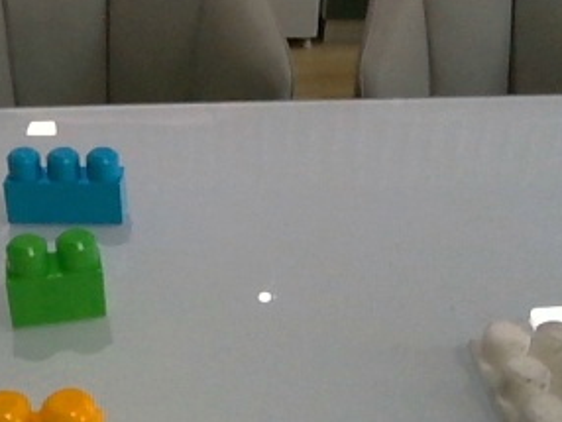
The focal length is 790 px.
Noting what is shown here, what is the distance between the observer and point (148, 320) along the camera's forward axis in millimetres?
530

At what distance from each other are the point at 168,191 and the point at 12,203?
14.1cm

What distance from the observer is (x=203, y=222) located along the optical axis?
2.127 feet

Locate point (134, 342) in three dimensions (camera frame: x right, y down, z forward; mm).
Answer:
(-96, 86, 508)

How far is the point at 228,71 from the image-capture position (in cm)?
96.2

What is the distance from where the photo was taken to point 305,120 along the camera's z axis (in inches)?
33.86

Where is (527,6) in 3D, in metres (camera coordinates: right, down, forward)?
(0.313, -0.263, 1.059)

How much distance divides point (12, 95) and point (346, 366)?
0.689 m

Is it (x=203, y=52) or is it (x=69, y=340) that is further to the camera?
(x=203, y=52)

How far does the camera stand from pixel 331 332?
0.530 m

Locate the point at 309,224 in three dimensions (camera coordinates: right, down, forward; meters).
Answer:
(0.022, 0.011, 0.656)

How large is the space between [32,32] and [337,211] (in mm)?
536

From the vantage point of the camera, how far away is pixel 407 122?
86.4 cm

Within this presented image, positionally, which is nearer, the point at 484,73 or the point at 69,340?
the point at 69,340

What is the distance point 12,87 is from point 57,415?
73.7 cm

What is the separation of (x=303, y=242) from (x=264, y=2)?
448 millimetres

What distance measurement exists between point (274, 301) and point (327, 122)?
1.123 feet

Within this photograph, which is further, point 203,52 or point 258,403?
point 203,52

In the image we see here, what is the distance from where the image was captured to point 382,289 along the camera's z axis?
0.578m

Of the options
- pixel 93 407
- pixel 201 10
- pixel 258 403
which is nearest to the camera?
pixel 93 407

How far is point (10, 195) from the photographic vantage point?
61.2 cm

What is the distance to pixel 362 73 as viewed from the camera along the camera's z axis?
0.976 meters

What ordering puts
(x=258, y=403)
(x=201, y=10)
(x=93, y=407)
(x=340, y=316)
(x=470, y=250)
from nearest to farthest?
(x=93, y=407)
(x=258, y=403)
(x=340, y=316)
(x=470, y=250)
(x=201, y=10)
